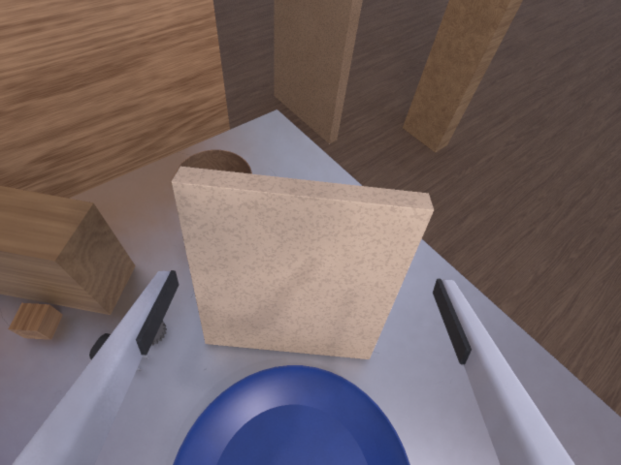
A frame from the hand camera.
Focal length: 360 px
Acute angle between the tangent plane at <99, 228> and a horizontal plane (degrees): 90 degrees
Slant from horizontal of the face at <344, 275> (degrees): 78 degrees
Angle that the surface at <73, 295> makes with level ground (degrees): 90 degrees
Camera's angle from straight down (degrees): 35 degrees
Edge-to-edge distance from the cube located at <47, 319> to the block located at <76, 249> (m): 0.009m
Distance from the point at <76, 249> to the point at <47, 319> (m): 0.105m
